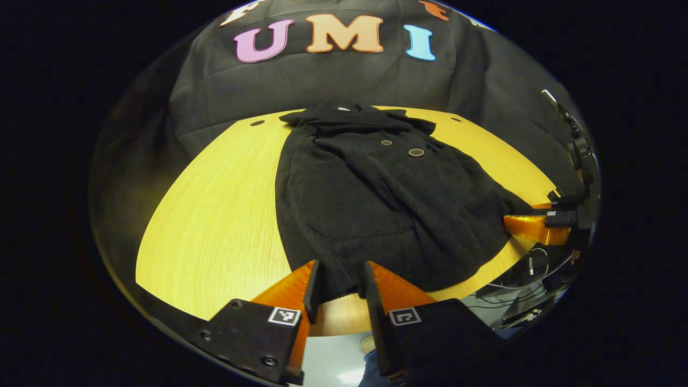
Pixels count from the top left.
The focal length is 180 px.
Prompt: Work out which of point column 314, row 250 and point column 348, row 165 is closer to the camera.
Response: point column 314, row 250

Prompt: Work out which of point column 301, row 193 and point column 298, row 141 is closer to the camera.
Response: point column 301, row 193

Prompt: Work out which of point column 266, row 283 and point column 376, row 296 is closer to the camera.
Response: point column 376, row 296

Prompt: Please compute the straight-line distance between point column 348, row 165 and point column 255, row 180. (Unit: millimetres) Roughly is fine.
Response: 139 millimetres

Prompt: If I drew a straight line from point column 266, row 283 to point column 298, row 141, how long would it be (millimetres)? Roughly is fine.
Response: 259 millimetres

